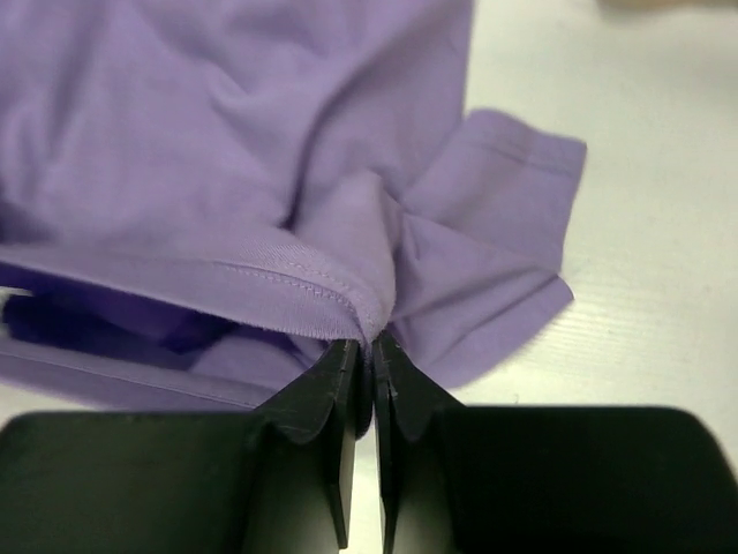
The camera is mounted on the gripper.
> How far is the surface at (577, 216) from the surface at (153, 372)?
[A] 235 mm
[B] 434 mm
A
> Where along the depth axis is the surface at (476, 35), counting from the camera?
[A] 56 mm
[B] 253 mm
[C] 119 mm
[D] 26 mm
B
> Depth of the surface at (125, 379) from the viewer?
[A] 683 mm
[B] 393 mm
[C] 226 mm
C
